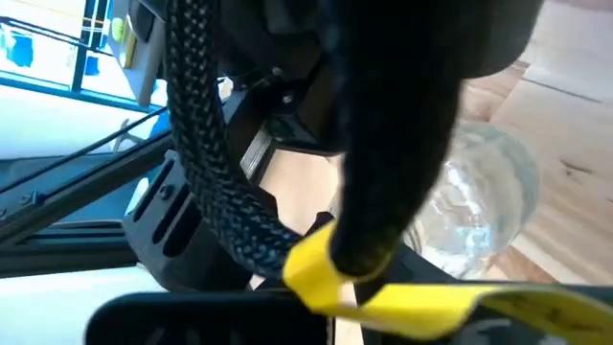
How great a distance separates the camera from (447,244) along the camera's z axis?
0.18 meters

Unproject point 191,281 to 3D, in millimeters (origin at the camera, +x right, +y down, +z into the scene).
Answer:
(-30, 27, 76)

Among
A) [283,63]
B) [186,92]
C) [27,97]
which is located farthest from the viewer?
[27,97]

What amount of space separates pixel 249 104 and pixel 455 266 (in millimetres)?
148

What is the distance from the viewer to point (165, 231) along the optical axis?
0.292ft

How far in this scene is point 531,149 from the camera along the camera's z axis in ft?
0.56

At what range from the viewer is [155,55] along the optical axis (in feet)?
1.91

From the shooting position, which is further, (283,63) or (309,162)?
(309,162)

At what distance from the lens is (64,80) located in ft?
8.82

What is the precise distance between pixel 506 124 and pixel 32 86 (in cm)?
349.3

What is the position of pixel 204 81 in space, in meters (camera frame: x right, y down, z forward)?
(-0.023, -0.020, 0.068)

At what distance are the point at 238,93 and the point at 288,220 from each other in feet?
0.77

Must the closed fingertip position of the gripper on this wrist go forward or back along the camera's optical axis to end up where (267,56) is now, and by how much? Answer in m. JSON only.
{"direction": "back", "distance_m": 0.019}

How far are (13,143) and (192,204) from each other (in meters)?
3.40

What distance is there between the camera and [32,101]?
8.322 feet

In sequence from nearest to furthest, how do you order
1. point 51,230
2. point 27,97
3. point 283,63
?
1. point 283,63
2. point 51,230
3. point 27,97

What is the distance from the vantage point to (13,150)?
2.50 metres

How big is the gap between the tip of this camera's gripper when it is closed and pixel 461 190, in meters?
0.11

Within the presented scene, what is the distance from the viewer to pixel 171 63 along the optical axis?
0.219 ft

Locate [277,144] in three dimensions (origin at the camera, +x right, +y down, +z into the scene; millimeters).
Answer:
(-13, -10, 116)

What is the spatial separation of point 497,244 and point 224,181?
0.16m

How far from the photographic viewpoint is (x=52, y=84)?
8.741 ft

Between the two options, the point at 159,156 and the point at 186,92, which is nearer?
the point at 186,92

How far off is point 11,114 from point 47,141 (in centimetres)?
29.1

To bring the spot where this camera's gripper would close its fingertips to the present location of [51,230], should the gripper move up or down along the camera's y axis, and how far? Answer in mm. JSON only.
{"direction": "down", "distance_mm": 35}

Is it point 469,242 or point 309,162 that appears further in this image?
point 309,162

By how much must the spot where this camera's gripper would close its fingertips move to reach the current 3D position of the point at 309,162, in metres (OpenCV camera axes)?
(-0.013, -0.028, 0.199)
